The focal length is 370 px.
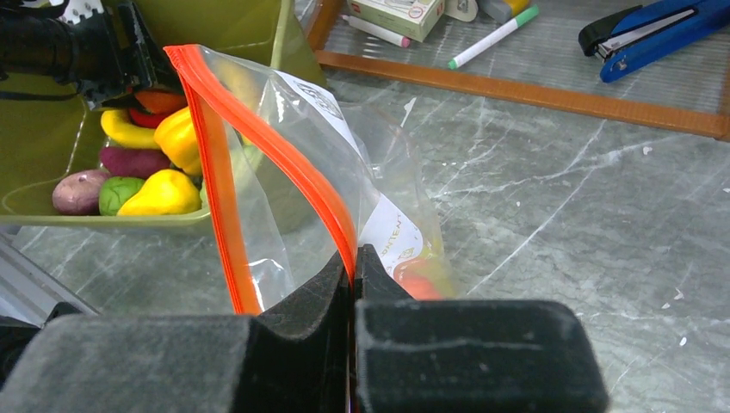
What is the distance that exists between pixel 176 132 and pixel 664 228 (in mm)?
530

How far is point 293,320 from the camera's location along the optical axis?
7.5 centimetres

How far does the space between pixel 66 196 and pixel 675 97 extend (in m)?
0.711

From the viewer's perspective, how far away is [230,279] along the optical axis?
187 millimetres

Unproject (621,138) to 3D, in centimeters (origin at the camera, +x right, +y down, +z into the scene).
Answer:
(26.9, -7.1, 39.7)

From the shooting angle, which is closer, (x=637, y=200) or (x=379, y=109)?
(x=637, y=200)

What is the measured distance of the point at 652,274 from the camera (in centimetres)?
35.5

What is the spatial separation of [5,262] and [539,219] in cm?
76.5

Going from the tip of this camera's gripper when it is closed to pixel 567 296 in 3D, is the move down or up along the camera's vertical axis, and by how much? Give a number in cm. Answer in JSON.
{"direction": "down", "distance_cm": 7.2}

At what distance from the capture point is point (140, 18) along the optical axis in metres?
0.420

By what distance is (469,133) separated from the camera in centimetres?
44.2

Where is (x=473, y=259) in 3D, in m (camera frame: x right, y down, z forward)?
(0.110, 0.059, 0.401)

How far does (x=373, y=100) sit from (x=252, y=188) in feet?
1.108

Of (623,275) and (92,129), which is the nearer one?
(623,275)

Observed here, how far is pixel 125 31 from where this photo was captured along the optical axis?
0.417 meters

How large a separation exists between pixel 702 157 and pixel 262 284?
0.440 m

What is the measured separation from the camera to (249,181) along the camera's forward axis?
177 mm

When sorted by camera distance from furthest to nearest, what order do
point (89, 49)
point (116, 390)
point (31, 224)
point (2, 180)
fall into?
point (2, 180) > point (89, 49) > point (31, 224) > point (116, 390)

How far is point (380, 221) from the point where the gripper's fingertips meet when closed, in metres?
0.029

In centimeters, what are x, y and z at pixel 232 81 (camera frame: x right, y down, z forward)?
(-5.4, -4.8, 14.5)

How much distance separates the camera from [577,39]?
43.7 cm

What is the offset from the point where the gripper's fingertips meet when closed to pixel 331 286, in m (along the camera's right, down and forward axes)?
(-0.004, 0.002, -0.053)

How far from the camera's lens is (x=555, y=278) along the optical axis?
0.376 metres

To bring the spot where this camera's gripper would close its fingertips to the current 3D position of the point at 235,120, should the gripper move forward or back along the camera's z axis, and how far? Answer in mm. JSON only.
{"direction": "back", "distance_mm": 22}

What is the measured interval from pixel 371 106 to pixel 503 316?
46.9 centimetres

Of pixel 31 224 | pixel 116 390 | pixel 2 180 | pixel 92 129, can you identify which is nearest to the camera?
pixel 116 390

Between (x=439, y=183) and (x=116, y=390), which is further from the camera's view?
(x=439, y=183)
